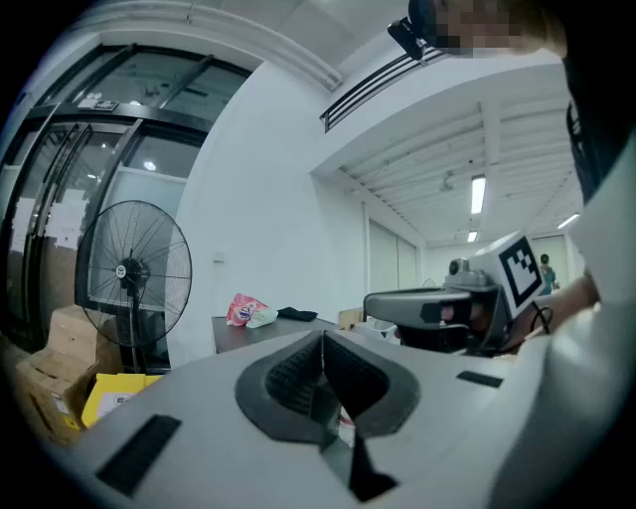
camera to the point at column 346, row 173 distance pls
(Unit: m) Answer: Its depth is about 2.149 meters.
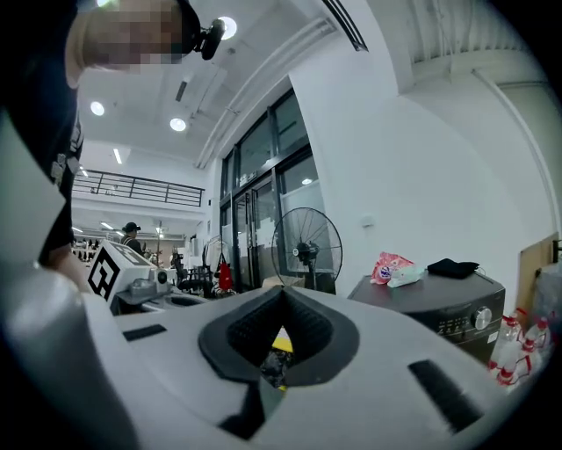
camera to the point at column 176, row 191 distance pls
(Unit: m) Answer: Its depth is about 3.701 meters.
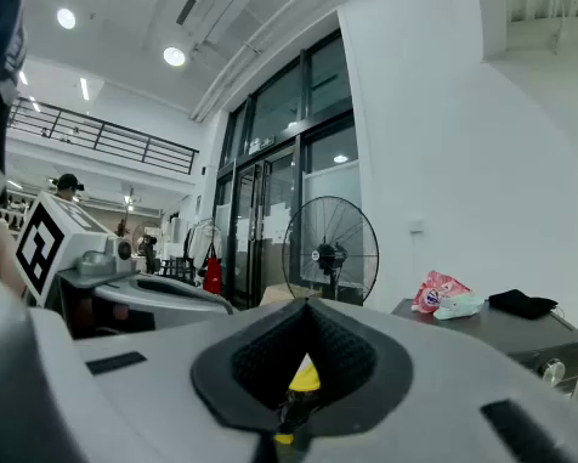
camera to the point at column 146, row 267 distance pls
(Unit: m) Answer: Its depth is about 3.090 meters.
